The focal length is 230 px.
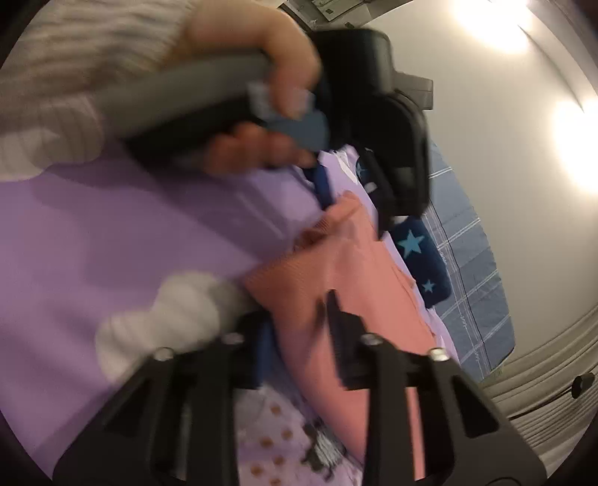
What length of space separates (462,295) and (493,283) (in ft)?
0.817

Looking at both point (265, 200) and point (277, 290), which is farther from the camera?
point (265, 200)

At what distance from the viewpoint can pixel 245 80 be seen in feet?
0.238

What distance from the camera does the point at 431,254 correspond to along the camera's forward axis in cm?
39.7

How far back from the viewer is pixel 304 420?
8.8 cm

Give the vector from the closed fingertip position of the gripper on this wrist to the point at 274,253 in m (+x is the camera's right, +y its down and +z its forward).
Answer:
(-0.016, -0.027, 0.004)

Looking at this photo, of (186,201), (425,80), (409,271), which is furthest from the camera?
(409,271)

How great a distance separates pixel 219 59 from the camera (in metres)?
0.061

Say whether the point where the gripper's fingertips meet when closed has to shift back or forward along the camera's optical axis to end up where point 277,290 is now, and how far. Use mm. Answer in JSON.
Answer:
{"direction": "back", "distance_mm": 28}

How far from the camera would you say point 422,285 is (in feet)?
1.288

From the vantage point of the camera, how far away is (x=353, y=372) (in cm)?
6.8

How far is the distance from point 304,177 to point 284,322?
0.151 m

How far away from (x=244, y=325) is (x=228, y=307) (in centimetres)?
1.0

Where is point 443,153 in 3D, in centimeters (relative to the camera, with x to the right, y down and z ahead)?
(84.2, -48.6, 107.8)

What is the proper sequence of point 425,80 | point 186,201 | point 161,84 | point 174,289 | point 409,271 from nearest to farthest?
point 161,84
point 174,289
point 186,201
point 425,80
point 409,271

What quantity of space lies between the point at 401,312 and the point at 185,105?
0.258 metres

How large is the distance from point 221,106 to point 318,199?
0.153m

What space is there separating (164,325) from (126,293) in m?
0.017

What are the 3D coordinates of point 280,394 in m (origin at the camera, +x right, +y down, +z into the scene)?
(-0.009, 0.073, 0.087)

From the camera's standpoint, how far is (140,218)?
0.077 m

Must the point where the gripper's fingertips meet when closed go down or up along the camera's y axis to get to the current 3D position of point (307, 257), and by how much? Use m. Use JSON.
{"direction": "up", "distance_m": 0.026}

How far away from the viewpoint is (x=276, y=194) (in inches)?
6.43

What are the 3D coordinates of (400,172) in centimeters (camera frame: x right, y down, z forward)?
(6.5, -4.1, 13.2)

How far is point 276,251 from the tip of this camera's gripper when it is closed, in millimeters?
32

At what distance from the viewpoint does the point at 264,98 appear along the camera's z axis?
0.083 meters

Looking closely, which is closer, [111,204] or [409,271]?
[111,204]

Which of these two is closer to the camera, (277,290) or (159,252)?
(159,252)
